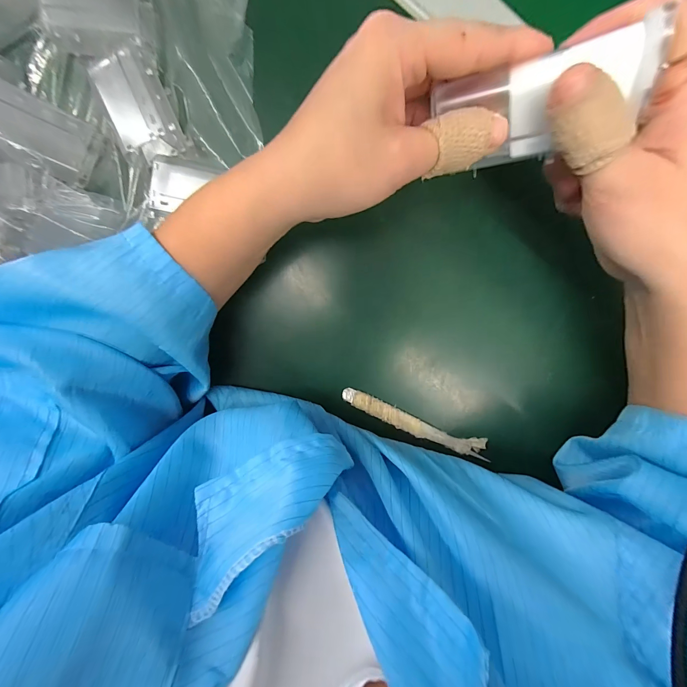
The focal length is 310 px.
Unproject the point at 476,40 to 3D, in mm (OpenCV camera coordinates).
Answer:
(54, -124, 127)

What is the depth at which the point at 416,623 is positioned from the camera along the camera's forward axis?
0.123 meters

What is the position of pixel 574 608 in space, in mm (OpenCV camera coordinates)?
(117, 135, 158)

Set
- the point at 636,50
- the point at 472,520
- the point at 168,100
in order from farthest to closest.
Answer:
the point at 168,100
the point at 472,520
the point at 636,50

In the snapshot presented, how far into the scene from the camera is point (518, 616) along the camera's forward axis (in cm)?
15.1

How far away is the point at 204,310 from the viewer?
181 mm

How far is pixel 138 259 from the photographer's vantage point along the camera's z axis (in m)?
0.154

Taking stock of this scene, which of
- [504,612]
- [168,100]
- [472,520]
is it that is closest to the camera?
[504,612]

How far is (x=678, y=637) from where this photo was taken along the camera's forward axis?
0.460ft

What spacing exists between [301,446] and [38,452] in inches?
5.20

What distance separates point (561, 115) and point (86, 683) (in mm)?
266

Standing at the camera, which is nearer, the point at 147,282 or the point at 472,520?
the point at 147,282

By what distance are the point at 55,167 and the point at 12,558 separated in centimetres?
21.3

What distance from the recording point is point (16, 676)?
0.089 m

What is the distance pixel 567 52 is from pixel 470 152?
4.9 cm

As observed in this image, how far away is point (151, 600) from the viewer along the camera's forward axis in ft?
0.385

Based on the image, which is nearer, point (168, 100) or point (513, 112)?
point (513, 112)

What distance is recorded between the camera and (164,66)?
20.8 cm

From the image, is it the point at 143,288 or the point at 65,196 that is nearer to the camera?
the point at 143,288

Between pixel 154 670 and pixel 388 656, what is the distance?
8.4 centimetres

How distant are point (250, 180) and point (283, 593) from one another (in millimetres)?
195

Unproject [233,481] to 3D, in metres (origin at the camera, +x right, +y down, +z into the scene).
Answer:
(-0.054, 0.068, 0.152)

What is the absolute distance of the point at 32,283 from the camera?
0.154 meters
